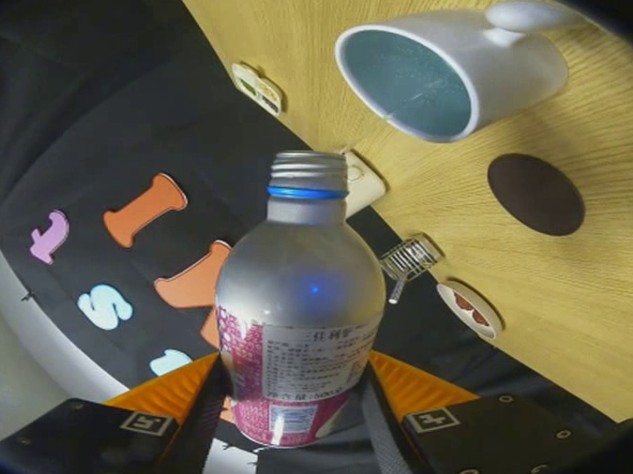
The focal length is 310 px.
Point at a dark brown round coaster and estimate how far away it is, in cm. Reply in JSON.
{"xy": [533, 189], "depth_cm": 19.6}
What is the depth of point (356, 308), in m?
0.099
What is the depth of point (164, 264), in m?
0.912
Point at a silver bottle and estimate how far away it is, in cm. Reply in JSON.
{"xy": [299, 289], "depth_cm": 9.6}
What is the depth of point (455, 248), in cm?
45.9
